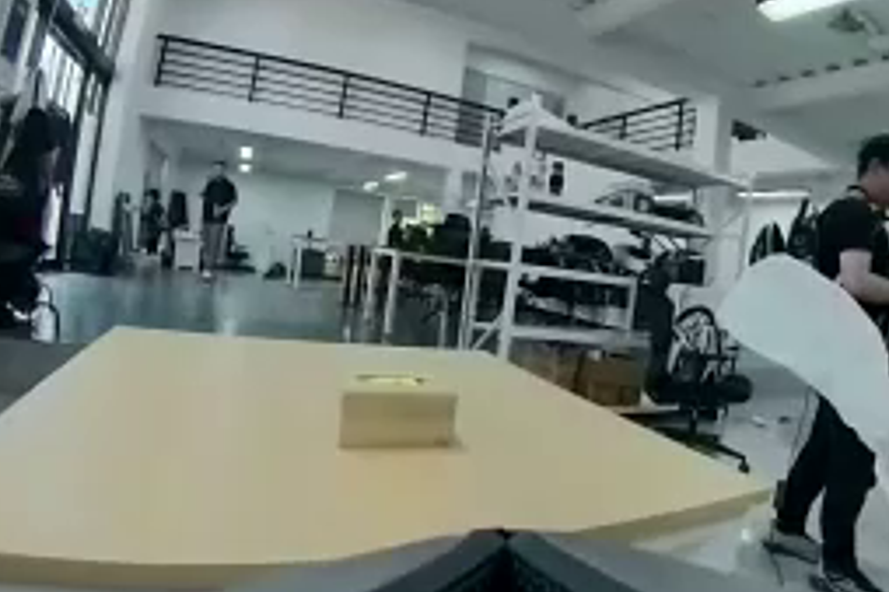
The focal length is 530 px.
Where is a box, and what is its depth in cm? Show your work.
Pixel: (404, 411)
Edges: (341, 413), (456, 413)
Apparent size = 456 − 341 = 115 px
Actual size ≈ 15.5 cm
Depth = focal length × actual size / apparent size = 530 × 15.5 / 115 = 71.4 cm
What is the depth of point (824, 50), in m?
3.388
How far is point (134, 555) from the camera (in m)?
0.347
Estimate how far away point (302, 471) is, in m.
0.569
